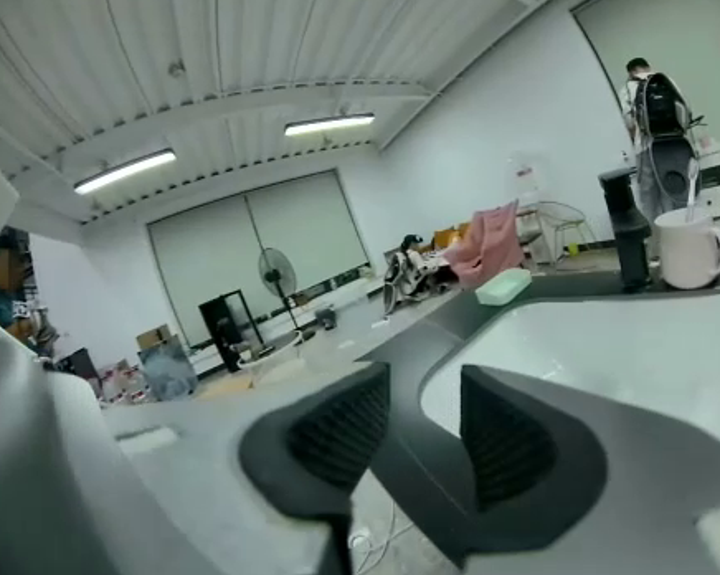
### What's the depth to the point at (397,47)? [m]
1.92

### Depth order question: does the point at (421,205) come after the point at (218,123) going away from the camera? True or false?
true

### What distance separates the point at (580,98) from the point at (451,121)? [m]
1.82

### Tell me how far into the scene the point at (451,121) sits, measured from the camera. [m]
2.86

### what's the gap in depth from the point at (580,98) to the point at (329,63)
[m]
0.68

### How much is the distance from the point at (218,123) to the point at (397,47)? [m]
2.22

